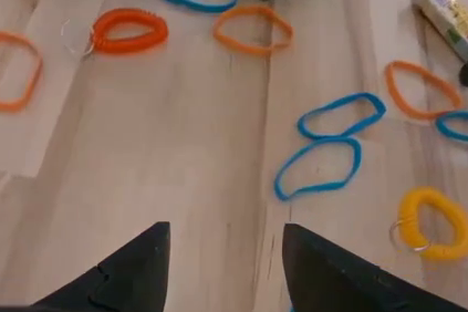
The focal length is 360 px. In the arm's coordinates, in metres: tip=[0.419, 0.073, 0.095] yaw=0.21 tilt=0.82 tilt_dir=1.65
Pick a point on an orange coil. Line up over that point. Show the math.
Orange coil: at (122, 16)
Spot straight below the gripper: (192, 287)
Gap right in the picture: about -0.059 m
Gap up in the picture: about 0.199 m
Picture right, in the arm's axes = (cos(yaw), sin(yaw)) = (cos(0.21), sin(0.21)) = (0.978, 0.208)
Picture up, in the arm's axes = (-sin(yaw), cos(yaw)) = (-0.208, 0.978)
Move = gap right * picture right + gap up * picture up = -0.059 * (0.978, 0.208) + 0.199 * (-0.208, 0.978) = (-0.099, 0.182) m
Goal = tip + move = (0.419, 0.073) + (-0.099, 0.182) = (0.320, 0.255) m
Distance to move = sqrt((-0.099)^2 + 0.182^2) = 0.207 m
Lined up to begin with (within 0.02 m)? 0.207 >= 0.02, so no
